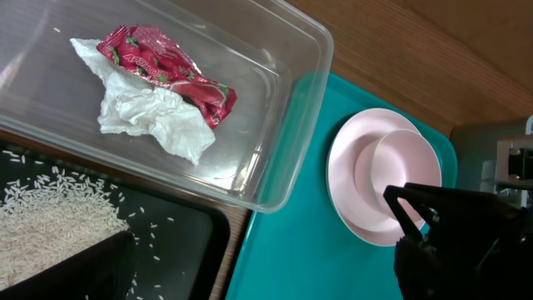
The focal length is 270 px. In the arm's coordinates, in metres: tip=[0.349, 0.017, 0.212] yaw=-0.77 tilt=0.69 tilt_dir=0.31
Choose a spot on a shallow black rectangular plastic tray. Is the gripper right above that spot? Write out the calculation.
Shallow black rectangular plastic tray: at (189, 242)
Spot straight below the gripper: (194, 207)
Error right in the picture: about -0.003 m
Error up in the picture: about -0.037 m
Picture right, in the arm's axes = (cos(yaw), sin(yaw)) = (cos(-0.77), sin(-0.77)) = (0.718, -0.696)
Picture up, in the arm's axes = (-sin(yaw), cos(yaw)) = (0.696, 0.718)
Move = error right * picture right + error up * picture up = -0.003 * (0.718, -0.696) + (-0.037) * (0.696, 0.718) = (-0.028, -0.024) m
New position = tip + move = (0.349, 0.017) + (-0.028, -0.024) = (0.321, -0.007) m
Length of the move = sqrt((-0.028)^2 + (-0.024)^2) = 0.037 m
Lined up (within 0.02 m)? 0.037 >= 0.02, so no
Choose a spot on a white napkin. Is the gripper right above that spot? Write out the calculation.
White napkin: at (145, 109)
Spot straight below the gripper: (194, 207)
Error right in the picture: about -0.054 m
Error up in the picture: about 0.096 m
Picture right, in the arm's axes = (cos(yaw), sin(yaw)) = (cos(-0.77), sin(-0.77)) = (0.718, -0.696)
Picture up, in the arm's axes = (-sin(yaw), cos(yaw)) = (0.696, 0.718)
Move = error right * picture right + error up * picture up = -0.054 * (0.718, -0.696) + 0.096 * (0.696, 0.718) = (0.028, 0.107) m
New position = tip + move = (0.349, 0.017) + (0.028, 0.107) = (0.377, 0.124) m
Length of the move = sqrt(0.028^2 + 0.107^2) = 0.111 m
Lined up (within 0.02 m)? 0.111 >= 0.02, so no
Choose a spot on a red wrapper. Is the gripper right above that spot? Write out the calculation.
Red wrapper: at (136, 47)
Spot straight below the gripper: (194, 207)
Error right in the picture: about -0.065 m
Error up in the picture: about 0.152 m
Picture right, in the arm's axes = (cos(yaw), sin(yaw)) = (cos(-0.77), sin(-0.77)) = (0.718, -0.696)
Picture up, in the arm's axes = (-sin(yaw), cos(yaw)) = (0.696, 0.718)
Move = error right * picture right + error up * picture up = -0.065 * (0.718, -0.696) + 0.152 * (0.696, 0.718) = (0.059, 0.154) m
New position = tip + move = (0.349, 0.017) + (0.059, 0.154) = (0.408, 0.171) m
Length of the move = sqrt(0.059^2 + 0.154^2) = 0.165 m
Lined up (within 0.02 m)? 0.165 >= 0.02, so no
